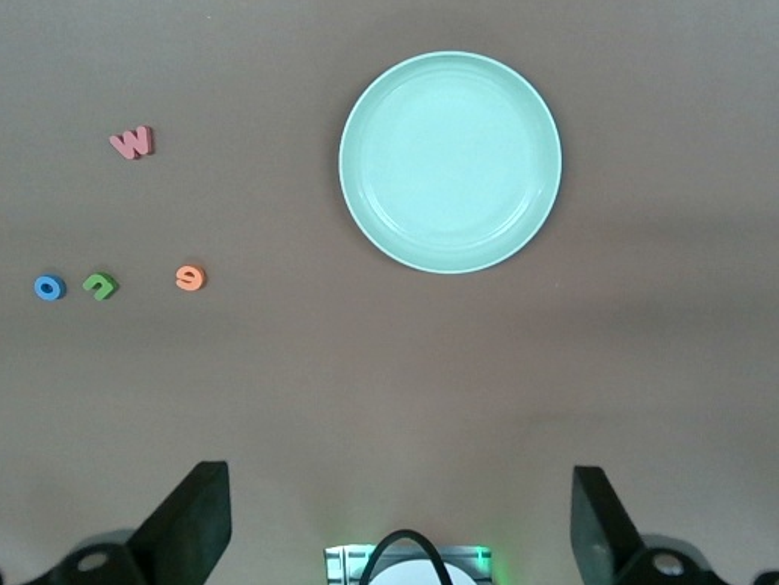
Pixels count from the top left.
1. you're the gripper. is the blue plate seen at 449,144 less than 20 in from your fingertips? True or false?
true
